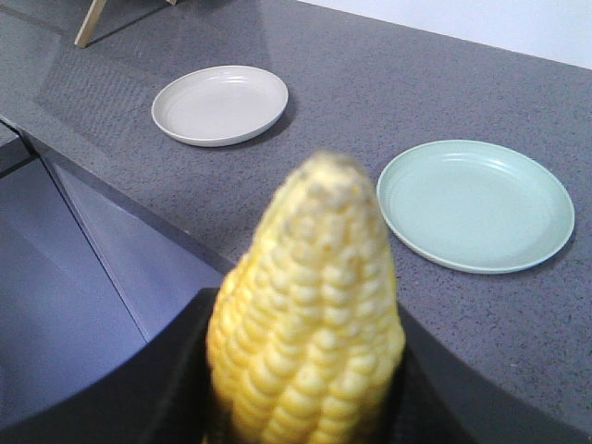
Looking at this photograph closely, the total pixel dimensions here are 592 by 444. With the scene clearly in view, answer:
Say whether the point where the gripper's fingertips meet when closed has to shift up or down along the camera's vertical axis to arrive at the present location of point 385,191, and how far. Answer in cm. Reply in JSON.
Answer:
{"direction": "up", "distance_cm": 4.8}

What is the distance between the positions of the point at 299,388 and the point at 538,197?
51.2 centimetres

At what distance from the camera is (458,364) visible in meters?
0.083

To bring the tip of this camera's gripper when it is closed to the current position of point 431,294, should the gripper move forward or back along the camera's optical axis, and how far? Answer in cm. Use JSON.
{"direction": "forward", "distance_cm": 32.1}

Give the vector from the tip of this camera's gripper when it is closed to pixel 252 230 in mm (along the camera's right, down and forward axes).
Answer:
(-52, -3, 400)

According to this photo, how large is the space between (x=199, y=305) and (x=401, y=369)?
0.046m

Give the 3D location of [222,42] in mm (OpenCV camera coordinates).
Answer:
(-142, -313, 873)

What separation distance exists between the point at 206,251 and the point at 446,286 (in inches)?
10.14

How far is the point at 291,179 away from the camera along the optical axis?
0.285ft

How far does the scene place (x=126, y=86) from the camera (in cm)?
78.6

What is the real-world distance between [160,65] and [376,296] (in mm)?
836

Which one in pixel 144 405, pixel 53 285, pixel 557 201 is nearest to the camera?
pixel 144 405

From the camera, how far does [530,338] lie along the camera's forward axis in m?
0.406

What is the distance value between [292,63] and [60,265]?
561 millimetres

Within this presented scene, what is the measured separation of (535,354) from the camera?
1.299 feet

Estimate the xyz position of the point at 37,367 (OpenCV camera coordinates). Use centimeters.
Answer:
(-50.7, 31.4, 90.0)

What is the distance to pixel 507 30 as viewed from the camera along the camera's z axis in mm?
771

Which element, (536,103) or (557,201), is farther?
(536,103)

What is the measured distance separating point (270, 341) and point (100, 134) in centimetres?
68.6

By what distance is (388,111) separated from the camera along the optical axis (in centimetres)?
66.5

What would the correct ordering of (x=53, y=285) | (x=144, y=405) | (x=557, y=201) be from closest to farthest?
(x=144, y=405) < (x=557, y=201) < (x=53, y=285)

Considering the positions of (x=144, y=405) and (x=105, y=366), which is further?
(x=105, y=366)

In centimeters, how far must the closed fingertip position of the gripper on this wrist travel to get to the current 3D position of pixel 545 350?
36.2

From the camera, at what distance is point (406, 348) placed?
0.288ft

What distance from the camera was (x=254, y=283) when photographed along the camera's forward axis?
0.264 feet

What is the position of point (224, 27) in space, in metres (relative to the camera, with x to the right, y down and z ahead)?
(-0.146, -0.358, 0.916)

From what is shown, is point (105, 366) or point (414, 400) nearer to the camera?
point (414, 400)
